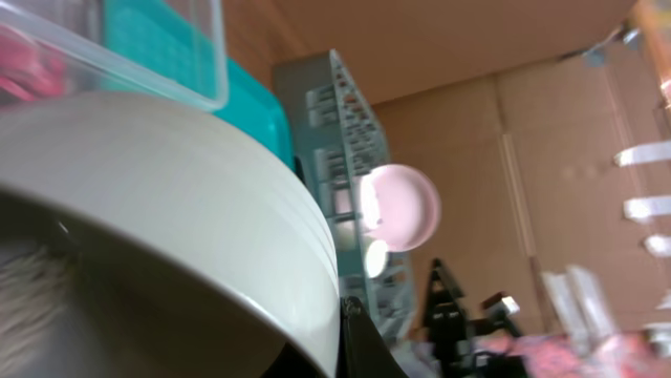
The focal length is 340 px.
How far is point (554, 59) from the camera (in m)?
1.038
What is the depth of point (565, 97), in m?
1.015
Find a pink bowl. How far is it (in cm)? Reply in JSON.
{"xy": [399, 193], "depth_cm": 75.0}
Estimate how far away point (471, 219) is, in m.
1.046
